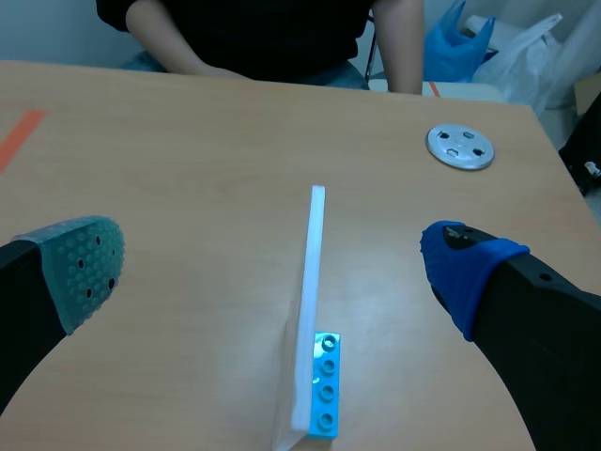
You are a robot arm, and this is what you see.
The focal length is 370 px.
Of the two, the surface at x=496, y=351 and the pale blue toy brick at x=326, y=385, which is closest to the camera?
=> the surface at x=496, y=351
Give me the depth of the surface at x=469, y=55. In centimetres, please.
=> around 137.1 centimetres
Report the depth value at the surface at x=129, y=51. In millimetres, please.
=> around 883 millimetres
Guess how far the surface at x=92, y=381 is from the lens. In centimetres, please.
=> around 24.4 centimetres
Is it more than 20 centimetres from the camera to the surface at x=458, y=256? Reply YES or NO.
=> NO
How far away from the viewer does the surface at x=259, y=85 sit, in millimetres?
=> around 484 millimetres
